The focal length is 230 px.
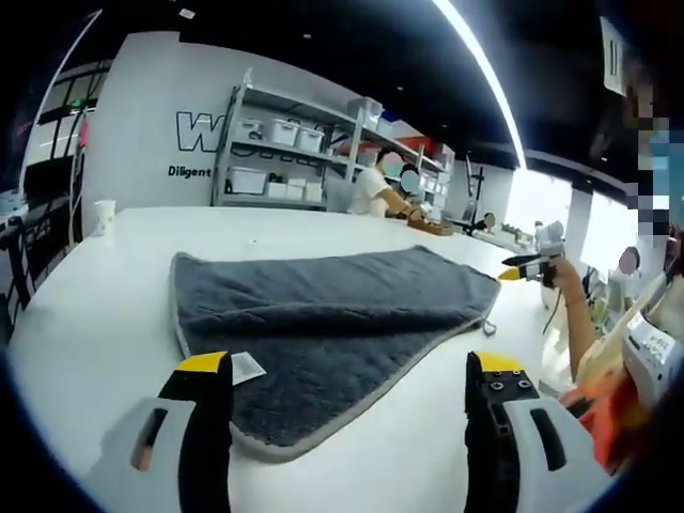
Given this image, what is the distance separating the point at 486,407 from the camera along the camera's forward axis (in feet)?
0.202

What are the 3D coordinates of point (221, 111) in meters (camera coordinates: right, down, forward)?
(-1.440, -1.660, 1.920)

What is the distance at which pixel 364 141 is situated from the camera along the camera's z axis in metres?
3.346

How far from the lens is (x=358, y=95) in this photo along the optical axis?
304.1 cm

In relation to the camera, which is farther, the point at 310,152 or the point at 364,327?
the point at 310,152

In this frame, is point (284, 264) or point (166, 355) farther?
point (284, 264)

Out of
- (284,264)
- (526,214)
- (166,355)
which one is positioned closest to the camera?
(166,355)

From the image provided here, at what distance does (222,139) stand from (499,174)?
242.98 inches

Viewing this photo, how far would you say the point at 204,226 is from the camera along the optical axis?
56.9 cm

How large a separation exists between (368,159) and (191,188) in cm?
246.1

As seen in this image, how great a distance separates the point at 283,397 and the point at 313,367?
4.4 cm

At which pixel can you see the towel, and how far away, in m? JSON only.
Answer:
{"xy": [321, 321], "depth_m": 0.225}

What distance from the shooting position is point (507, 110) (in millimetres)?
2017

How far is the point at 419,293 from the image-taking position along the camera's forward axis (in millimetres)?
376

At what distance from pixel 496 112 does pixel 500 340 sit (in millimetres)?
4169

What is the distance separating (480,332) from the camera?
0.285 metres

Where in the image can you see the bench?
(96, 321)

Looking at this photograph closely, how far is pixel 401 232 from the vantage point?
43.35 inches

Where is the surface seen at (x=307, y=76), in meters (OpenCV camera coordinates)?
(-0.553, -2.505, 2.395)
